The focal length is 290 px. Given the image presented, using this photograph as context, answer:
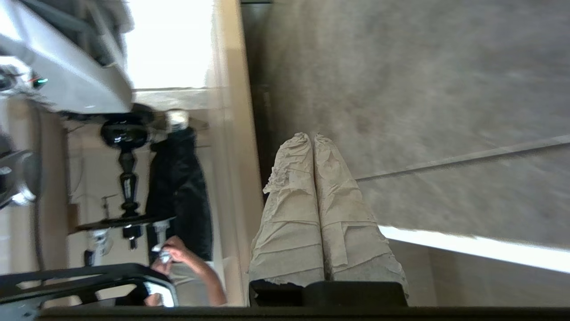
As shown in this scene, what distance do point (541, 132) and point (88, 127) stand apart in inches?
55.86

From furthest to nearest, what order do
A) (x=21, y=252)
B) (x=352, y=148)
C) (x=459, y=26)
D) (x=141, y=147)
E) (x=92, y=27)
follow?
(x=141, y=147) → (x=21, y=252) → (x=92, y=27) → (x=352, y=148) → (x=459, y=26)

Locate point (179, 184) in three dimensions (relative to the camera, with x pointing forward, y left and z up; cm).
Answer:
(133.7, 50.3, -9.9)

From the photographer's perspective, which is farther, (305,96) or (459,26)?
(305,96)

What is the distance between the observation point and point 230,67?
0.57 meters

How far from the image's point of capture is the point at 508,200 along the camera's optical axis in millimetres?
185

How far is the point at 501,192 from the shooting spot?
189 millimetres

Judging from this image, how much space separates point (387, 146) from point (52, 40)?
0.53 metres

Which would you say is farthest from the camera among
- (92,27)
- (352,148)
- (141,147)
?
(141,147)

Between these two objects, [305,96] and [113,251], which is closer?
[305,96]

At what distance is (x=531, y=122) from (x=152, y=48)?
0.92 meters

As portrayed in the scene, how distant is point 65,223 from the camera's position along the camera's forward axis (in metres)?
1.15

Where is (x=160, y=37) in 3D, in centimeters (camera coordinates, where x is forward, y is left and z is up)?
(79.9, 35.6, 35.1)

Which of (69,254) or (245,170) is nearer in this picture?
(245,170)

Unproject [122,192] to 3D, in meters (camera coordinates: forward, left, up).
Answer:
(1.126, 0.651, -0.117)

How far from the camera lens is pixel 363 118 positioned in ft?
1.10

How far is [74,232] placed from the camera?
3.819 feet

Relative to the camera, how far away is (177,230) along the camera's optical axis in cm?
130.3

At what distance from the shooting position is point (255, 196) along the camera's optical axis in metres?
0.53

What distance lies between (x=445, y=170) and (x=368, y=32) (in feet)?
0.57

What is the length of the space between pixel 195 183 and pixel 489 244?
4.354 feet

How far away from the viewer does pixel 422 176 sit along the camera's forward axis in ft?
0.83

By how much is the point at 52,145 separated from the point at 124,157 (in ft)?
0.85
